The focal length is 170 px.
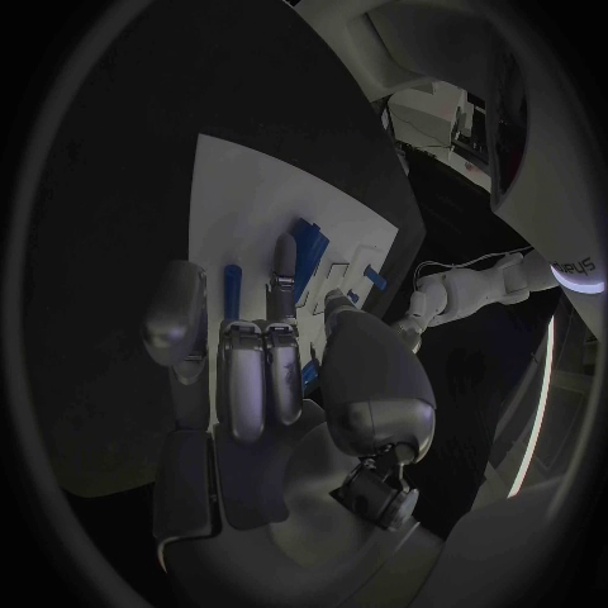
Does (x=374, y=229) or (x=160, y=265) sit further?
(x=374, y=229)

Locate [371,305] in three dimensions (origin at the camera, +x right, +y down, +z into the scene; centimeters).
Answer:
(21.5, 0.5, 48.4)

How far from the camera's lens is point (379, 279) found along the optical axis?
11.11 inches

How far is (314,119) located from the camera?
11.1cm

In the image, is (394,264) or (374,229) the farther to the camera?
(394,264)

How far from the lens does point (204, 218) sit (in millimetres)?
102

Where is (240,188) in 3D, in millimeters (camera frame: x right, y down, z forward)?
(-43, -67, 108)

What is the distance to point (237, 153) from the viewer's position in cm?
9.3

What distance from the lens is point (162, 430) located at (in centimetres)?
18.0

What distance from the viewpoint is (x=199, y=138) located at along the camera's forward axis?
0.074 m

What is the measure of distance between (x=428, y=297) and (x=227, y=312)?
44.4 centimetres

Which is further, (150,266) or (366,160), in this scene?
(366,160)

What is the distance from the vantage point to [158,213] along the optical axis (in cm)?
8.1

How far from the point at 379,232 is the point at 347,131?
0.568 feet

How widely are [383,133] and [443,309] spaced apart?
14.94 inches

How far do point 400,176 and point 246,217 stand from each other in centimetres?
27.8

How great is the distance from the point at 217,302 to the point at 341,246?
16.6 cm

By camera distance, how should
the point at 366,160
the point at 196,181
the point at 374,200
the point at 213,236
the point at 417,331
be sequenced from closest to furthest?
the point at 196,181 < the point at 213,236 < the point at 366,160 < the point at 374,200 < the point at 417,331

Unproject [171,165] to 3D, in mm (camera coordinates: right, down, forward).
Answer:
(-77, -67, 73)

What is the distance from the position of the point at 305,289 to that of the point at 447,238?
4.207 ft

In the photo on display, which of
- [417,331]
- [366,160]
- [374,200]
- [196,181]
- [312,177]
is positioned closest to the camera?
[196,181]

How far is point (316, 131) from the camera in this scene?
11.8 centimetres

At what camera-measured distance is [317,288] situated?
8.42 inches
